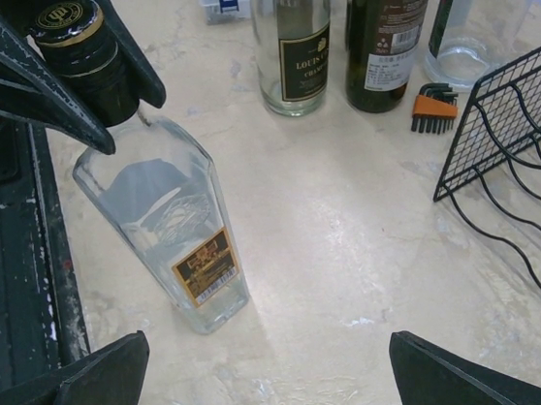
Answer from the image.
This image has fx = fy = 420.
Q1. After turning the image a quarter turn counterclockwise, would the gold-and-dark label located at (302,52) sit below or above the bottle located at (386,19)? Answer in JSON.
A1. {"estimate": "below"}

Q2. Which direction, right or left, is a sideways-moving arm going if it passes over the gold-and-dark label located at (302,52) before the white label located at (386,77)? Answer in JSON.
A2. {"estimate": "right"}

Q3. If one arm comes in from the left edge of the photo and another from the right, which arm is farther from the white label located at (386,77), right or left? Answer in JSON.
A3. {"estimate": "left"}

